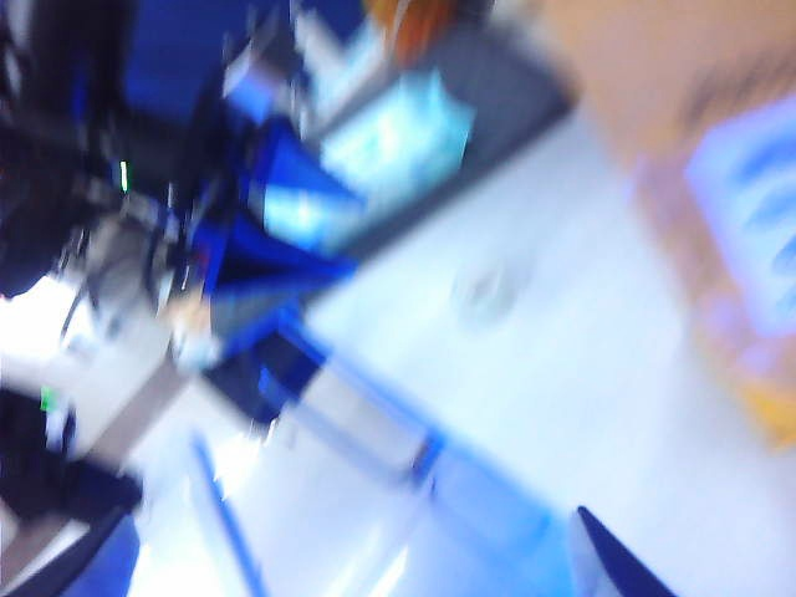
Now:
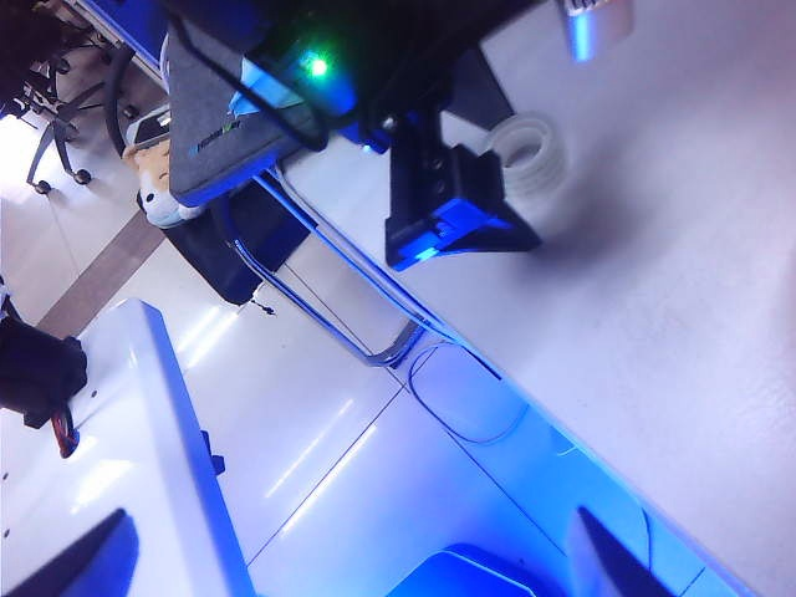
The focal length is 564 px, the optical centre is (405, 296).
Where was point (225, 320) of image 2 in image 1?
[249, 455]
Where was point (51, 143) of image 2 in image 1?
[83, 302]
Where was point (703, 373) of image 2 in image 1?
[626, 439]
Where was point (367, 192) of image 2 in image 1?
[371, 323]
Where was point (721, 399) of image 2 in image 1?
[641, 457]
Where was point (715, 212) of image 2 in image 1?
[625, 318]
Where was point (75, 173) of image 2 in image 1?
[105, 327]
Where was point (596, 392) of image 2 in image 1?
[553, 463]
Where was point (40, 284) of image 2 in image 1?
hidden
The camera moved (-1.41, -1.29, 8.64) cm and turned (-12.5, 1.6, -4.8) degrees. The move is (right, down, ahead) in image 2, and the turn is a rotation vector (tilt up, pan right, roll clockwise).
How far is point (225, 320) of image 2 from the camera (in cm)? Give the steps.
Match in image 1: (249, 455)
Lens distortion: small
Without the rotation = (249, 455) rotated by (12.5, -1.6, 4.8) degrees = (230, 315)
Parallax in x = 230 − 225 = 5 px, too small to triangulate
Depth ≈ 162.3 cm
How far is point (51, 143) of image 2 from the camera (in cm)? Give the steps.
Match in image 1: (83, 302)
Lens distortion: small
Without the rotation = (83, 302) rotated by (12.5, -1.6, 4.8) degrees = (58, 147)
Parallax in x = 58 − 51 = 7 px, too small to triangulate
Depth ≈ 268.5 cm
